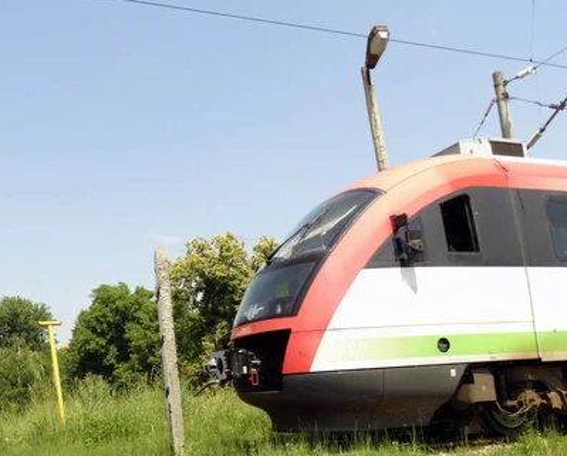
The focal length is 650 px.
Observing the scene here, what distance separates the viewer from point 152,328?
5890cm

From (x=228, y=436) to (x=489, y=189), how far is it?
4733mm

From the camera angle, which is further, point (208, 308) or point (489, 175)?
point (208, 308)

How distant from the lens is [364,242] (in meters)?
7.05

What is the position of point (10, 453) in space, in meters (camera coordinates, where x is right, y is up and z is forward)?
(-4.04, -3.35, 9.39)

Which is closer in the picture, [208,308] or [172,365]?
[172,365]

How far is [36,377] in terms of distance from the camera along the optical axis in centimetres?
1225

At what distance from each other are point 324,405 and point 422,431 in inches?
61.3

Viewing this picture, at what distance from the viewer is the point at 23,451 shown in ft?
31.1

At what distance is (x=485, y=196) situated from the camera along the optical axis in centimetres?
783

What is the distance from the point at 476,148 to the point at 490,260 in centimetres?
170

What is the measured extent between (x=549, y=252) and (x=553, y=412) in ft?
6.49

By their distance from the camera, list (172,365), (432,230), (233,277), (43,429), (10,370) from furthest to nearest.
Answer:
1. (10,370)
2. (233,277)
3. (43,429)
4. (432,230)
5. (172,365)

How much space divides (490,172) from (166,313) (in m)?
4.26

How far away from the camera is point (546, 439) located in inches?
269

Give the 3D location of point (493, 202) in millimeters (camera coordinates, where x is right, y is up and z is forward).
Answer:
(2463, 295, 7860)

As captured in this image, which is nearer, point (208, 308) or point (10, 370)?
point (208, 308)

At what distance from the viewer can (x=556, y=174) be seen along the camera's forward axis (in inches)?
338

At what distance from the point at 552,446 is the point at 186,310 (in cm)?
2928

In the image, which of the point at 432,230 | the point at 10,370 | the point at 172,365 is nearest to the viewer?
the point at 172,365

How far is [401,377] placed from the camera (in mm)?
6811

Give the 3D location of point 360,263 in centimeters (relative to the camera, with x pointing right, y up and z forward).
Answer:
(80, -38, 693)

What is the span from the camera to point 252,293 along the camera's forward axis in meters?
8.05
